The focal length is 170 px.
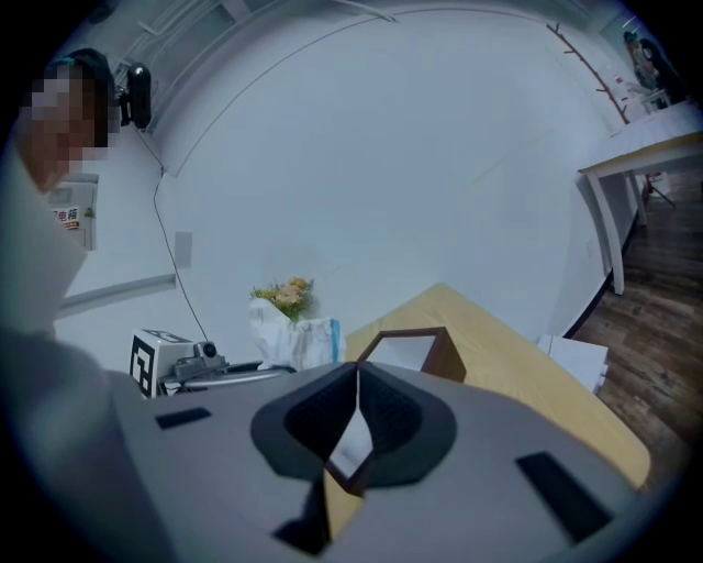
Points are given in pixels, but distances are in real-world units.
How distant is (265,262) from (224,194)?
415 mm

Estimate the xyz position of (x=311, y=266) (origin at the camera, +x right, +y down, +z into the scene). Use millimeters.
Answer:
(-155, -46, 598)

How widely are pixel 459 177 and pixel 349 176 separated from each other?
0.39 m

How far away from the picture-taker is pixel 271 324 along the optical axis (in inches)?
5.57

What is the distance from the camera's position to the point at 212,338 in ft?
2.50

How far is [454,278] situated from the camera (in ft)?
1.72

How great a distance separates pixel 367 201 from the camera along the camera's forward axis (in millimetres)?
531

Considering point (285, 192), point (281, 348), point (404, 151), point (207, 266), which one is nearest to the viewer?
point (281, 348)

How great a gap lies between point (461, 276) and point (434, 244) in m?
0.15

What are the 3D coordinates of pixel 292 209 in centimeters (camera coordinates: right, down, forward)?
(-22.8, -26.2, 57.6)

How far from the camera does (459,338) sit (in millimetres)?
276

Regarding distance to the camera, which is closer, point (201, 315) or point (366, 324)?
point (366, 324)

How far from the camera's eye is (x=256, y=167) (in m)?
0.57

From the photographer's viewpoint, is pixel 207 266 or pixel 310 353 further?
pixel 207 266

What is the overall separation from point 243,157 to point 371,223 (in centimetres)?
67.5

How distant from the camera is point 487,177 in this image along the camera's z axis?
44.4cm

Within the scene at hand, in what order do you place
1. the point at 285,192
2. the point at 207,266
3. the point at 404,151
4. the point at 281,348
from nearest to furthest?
the point at 281,348 → the point at 404,151 → the point at 285,192 → the point at 207,266

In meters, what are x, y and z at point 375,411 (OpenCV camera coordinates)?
(0.013, 0.077, 0.081)

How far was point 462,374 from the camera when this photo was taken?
0.642 ft

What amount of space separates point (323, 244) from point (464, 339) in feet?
1.64

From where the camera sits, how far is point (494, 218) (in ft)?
1.53

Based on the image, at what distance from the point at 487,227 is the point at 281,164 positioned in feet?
2.65

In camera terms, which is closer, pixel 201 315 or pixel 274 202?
pixel 274 202
